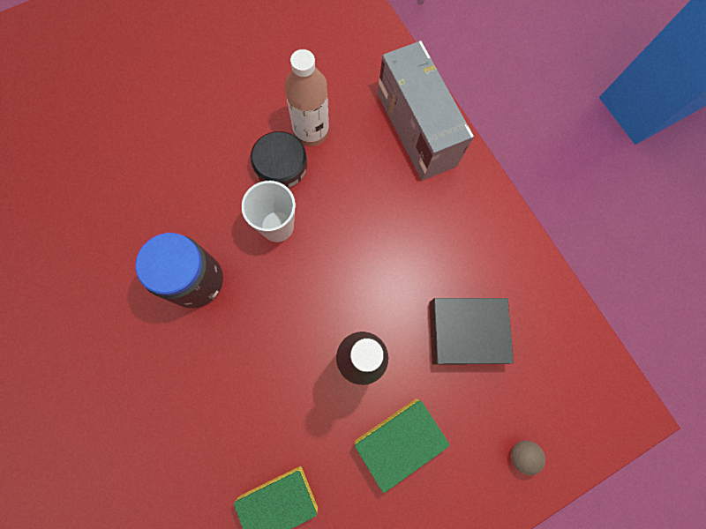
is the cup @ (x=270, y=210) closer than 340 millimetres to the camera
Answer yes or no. no
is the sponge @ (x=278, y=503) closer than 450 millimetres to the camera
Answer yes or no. no
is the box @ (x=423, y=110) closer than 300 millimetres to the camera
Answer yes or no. no
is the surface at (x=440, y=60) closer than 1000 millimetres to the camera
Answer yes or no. no
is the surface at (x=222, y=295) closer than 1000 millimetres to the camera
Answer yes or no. yes
